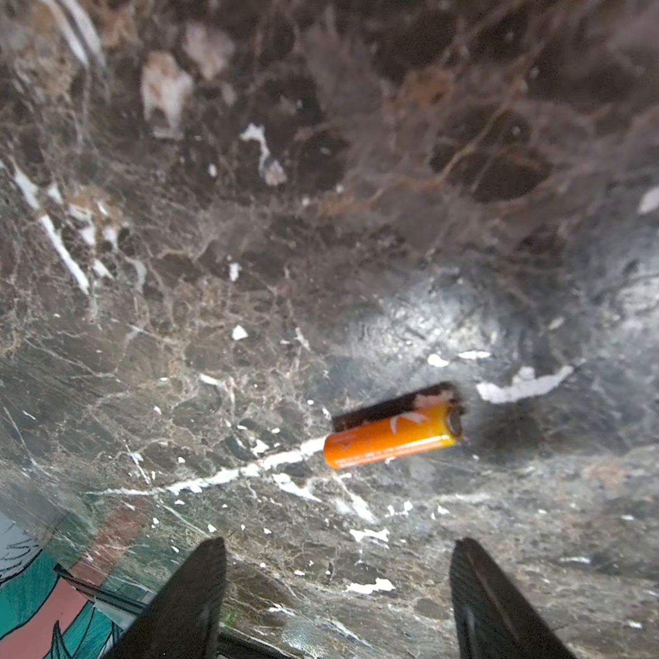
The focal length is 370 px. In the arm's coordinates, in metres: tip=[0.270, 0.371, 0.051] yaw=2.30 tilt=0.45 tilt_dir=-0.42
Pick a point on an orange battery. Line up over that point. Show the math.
Orange battery: pixel (417, 431)
Where the gripper would land: (367, 470)
Gap right in the image ≈ 0.012 m
Gap up in the image ≈ 0.019 m
Image right, in the arm's axes = (cos(yaw), sin(yaw)) = (cos(2.30), sin(2.30)) = (-0.666, 0.746)
Image up, in the arm's axes = (-sin(yaw), cos(yaw)) = (-0.746, -0.666)
Move = gap right × image right + gap up × image up = 0.012 × (-0.666, 0.746) + 0.019 × (-0.746, -0.666) = (-0.022, -0.004) m
Goal = tip + move = (0.270, 0.371) + (-0.022, -0.004) = (0.248, 0.367) m
Distance to move = √((-0.022)² + (-0.004)²) = 0.022 m
Already lined up (within 0.02 m)? 0.022 ≥ 0.02, so no
